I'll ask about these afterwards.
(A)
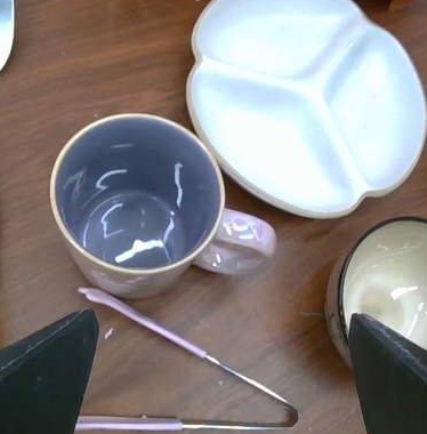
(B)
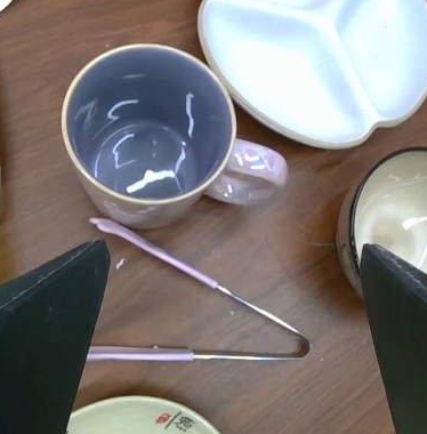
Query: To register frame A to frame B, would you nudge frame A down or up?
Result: Up
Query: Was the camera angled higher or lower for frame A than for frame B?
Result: Higher
